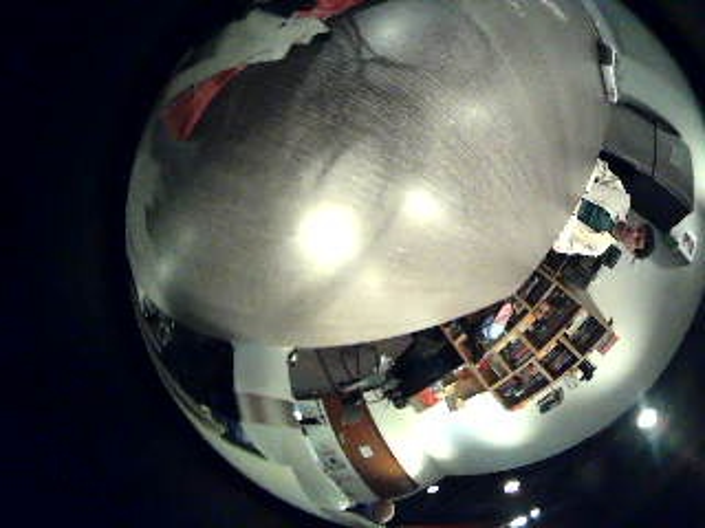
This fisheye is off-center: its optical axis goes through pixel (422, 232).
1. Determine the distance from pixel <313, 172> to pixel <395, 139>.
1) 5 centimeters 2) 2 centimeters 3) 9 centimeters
1
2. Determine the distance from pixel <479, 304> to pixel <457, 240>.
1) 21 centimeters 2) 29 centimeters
1
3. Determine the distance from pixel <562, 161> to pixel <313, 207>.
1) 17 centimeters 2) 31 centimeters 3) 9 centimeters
2
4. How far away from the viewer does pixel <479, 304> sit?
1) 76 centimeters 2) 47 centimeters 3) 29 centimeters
3
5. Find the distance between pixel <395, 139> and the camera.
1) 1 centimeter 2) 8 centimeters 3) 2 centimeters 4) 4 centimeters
2
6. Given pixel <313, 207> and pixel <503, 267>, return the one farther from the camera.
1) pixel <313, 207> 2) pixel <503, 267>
2
